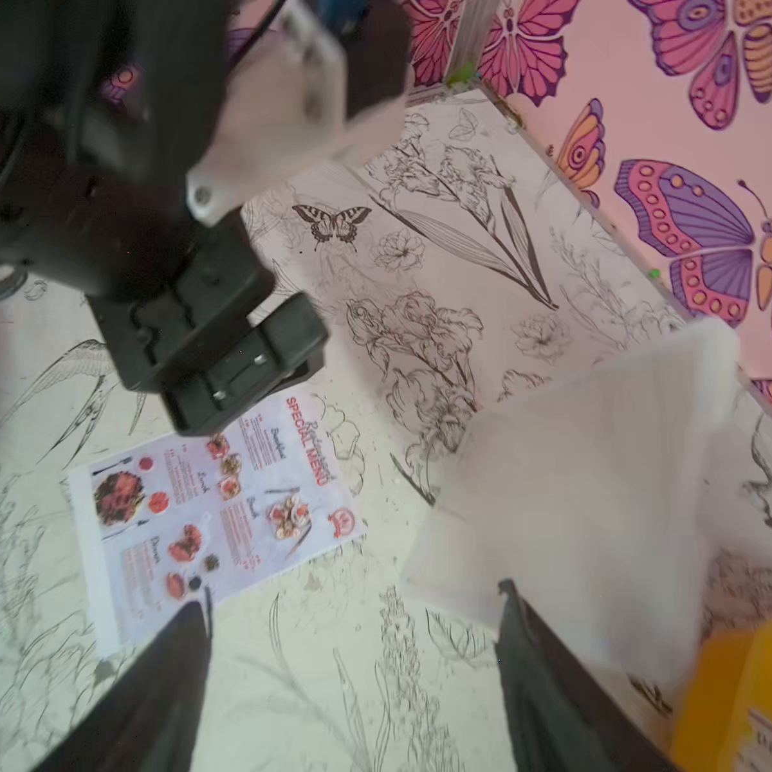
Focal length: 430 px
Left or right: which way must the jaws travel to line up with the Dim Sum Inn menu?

Left for the Dim Sum Inn menu.

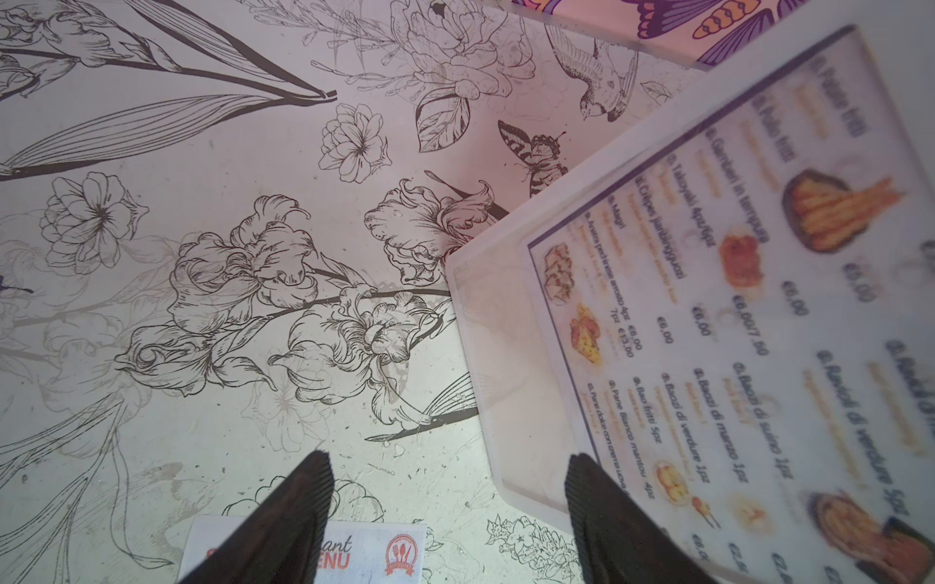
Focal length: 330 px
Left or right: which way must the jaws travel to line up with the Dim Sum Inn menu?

Right for the Dim Sum Inn menu.

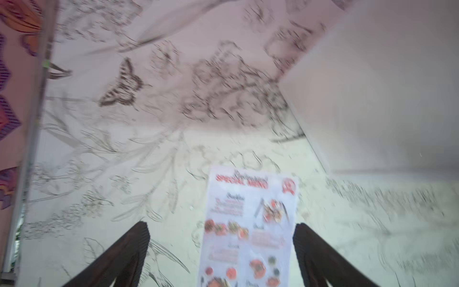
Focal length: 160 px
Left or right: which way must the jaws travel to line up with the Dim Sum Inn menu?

Right for the Dim Sum Inn menu.

